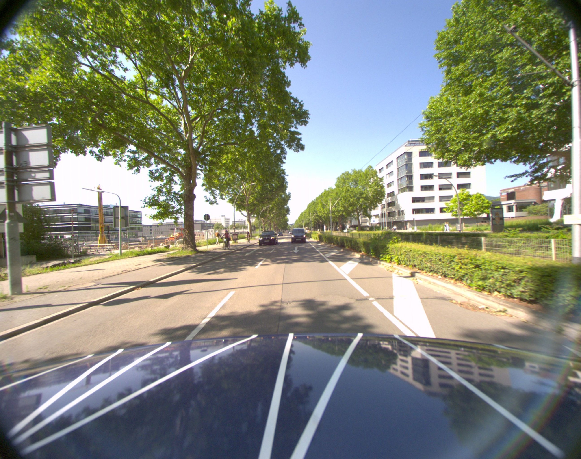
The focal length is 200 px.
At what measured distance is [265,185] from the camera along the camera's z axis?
4383 centimetres

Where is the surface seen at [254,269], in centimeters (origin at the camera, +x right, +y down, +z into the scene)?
(-168, 170, 932)

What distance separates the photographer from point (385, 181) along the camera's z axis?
236ft

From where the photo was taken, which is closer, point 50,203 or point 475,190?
point 50,203

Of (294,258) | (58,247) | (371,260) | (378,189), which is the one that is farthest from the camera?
(378,189)

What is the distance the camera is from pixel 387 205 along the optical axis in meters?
71.0

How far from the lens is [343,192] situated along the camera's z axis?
205 feet

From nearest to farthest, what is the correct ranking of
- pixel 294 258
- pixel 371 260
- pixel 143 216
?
pixel 371 260 → pixel 294 258 → pixel 143 216

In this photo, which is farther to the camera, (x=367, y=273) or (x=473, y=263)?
(x=367, y=273)

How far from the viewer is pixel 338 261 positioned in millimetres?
11070

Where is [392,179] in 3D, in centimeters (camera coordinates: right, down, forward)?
(3292, -1694, 6637)

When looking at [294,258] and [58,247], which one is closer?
[294,258]

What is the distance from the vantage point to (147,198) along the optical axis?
12.1m

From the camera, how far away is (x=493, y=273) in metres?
4.10

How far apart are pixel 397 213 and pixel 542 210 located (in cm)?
3419

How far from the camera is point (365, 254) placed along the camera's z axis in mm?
11149

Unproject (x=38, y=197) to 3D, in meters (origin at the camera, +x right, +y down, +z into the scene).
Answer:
(-6.85, -0.92, 5.52)

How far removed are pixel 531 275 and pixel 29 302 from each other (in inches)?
446

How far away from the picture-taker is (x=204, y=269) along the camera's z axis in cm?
993

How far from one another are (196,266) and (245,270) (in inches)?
130

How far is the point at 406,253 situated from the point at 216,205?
22.3 metres

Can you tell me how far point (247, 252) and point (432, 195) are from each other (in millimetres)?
61292

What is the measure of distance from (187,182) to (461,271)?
1659cm
